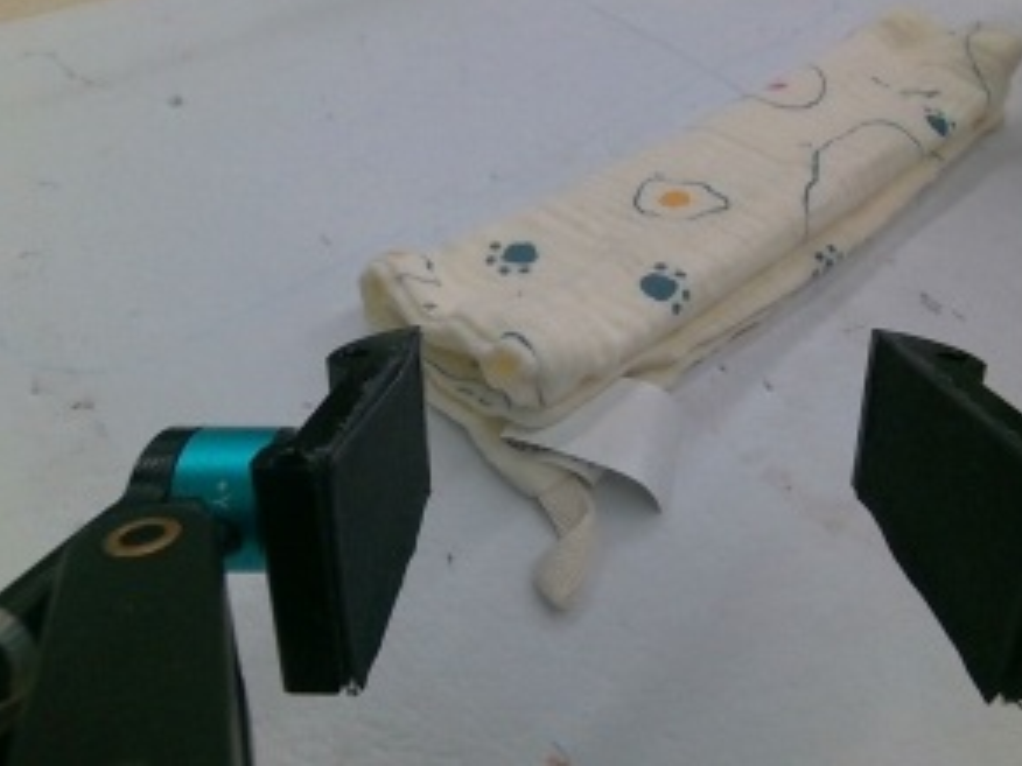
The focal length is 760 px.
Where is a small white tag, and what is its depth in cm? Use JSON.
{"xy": [617, 431], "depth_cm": 19.4}
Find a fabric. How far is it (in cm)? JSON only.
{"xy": [600, 288], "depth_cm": 20.0}
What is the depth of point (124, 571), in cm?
6.1
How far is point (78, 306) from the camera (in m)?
0.219
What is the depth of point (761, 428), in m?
0.214
